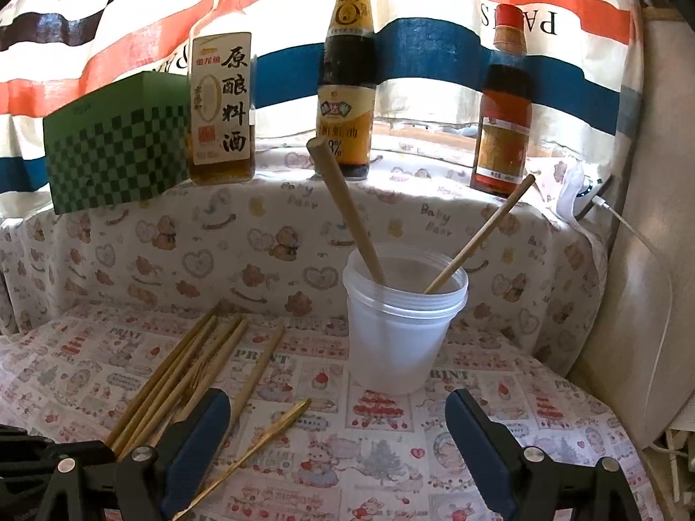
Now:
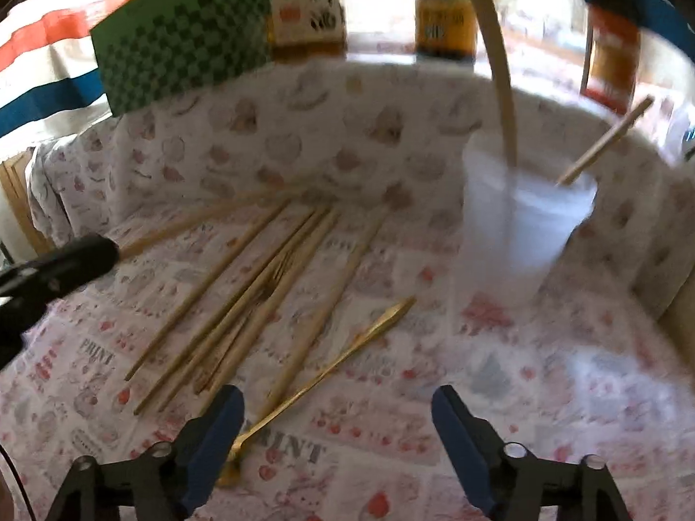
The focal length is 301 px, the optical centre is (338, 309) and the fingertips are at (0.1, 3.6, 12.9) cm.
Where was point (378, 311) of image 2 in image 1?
[279, 413]
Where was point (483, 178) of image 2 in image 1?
[359, 295]
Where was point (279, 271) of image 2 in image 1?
[195, 380]
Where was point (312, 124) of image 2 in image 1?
[222, 242]
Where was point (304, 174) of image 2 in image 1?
[217, 288]
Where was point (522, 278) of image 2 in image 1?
[405, 374]
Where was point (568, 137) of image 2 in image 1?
[452, 231]
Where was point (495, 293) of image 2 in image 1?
[383, 389]
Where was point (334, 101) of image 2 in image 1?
[240, 222]
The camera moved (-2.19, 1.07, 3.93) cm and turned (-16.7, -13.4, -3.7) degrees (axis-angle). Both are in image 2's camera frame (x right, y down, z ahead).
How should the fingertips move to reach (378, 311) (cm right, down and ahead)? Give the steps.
Same point in image 1: (279, 413)
Lens distortion: too large to triangulate
Depth ≈ 20.2 cm
Right of the camera = (x - centre x) × depth / focal length = (378 - 338) × 20.2 / 301 = 2.7 cm
Down from the camera = (y - centre y) × depth / focal length = (311 - 309) × 20.2 / 301 = 0.1 cm
From the fingertips = (right, down, depth) - fingertips = (2.7, 0.1, 20.2) - (0.1, 3.6, 12.9) = (2.6, -3.5, 7.3) cm
Between the fingers? no
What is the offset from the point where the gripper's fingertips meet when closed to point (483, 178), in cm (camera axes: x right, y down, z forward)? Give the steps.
Same point in image 1: (359, 295)
Lens distortion: too large to triangulate
Depth ≈ 14.7 cm
Right of the camera ≈ 8.4 cm
Down from the camera ≈ -7.5 cm
From the fingertips = (right, down, depth) - fingertips = (8.4, -7.5, 14.7) - (0.1, 3.6, 12.9) = (8.3, -11.1, 1.8) cm
Between the fingers? no
